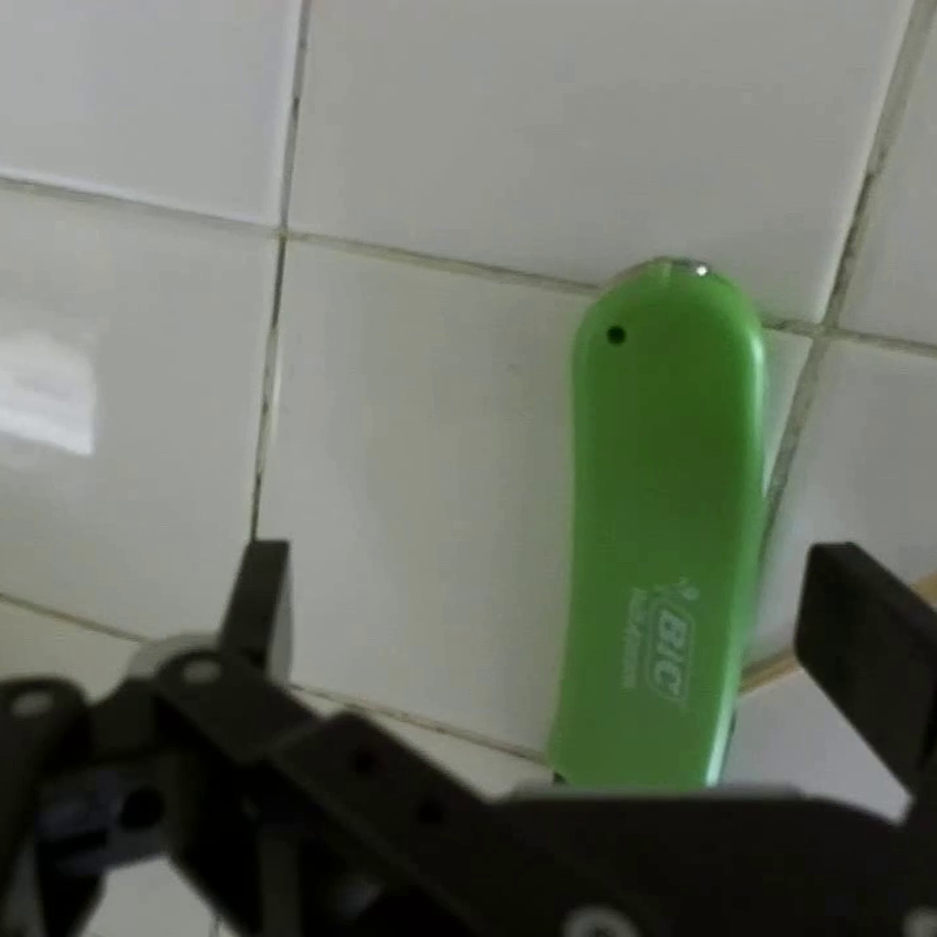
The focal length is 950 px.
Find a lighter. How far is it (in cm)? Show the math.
Location: (666, 521)
Edges: (569, 520), (764, 531)
Size in pixels = sqrt((764 - 569)^2 + (531 - 520)^2) = 195 px
Actual size: about 3.7 cm
Distance from the camera = focal length * actual size / size in pixels = 950 * 3.7 / 195 = 18.0 cm
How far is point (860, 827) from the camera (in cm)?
9.0
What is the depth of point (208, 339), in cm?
22.5
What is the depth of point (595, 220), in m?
0.19
